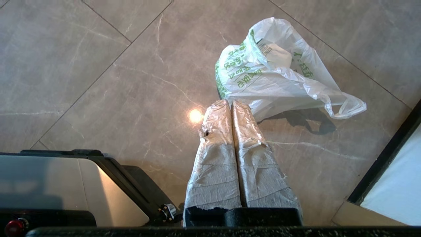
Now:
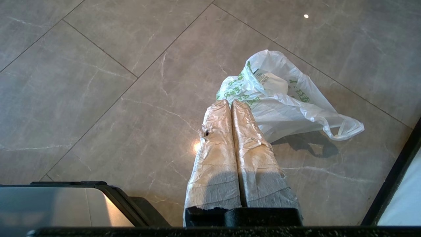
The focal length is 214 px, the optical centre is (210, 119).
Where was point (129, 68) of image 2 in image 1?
[122, 31]
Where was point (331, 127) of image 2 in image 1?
[332, 105]
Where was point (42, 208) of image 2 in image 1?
[34, 177]
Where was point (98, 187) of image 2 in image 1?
[90, 158]
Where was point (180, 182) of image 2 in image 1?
[175, 153]
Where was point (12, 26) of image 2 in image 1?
out of view
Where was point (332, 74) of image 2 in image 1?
[338, 48]
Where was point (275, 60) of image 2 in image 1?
[281, 30]
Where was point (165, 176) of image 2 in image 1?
[160, 147]
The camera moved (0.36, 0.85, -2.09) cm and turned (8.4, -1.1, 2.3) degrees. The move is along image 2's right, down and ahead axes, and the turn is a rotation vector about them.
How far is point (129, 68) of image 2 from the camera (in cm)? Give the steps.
In image 1: (122, 31)
Lens distortion: small
Corrected for the turn = (122, 31) rotated by (-8.4, 1.1, -2.3) degrees = (128, 70)
Parallax in y = 70 - 68 = 2 px, too small to triangulate
Depth by eye ≈ 76.5 cm
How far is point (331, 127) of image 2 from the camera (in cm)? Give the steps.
In image 1: (332, 105)
Lens distortion: small
Corrected for the turn = (332, 105) rotated by (-8.4, 1.1, -2.3) degrees = (337, 131)
Parallax in x = 337 - 331 = 6 px, too small to triangulate
Depth by eye ≈ 51.9 cm
